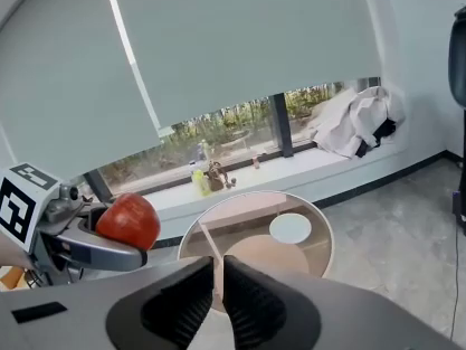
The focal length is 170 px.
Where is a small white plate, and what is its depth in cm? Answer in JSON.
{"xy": [291, 227], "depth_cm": 64.2}
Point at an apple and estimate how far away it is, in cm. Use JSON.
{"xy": [129, 220], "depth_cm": 16.9}
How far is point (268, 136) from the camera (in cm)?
147.1
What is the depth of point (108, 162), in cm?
133.1
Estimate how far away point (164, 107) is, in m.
1.147
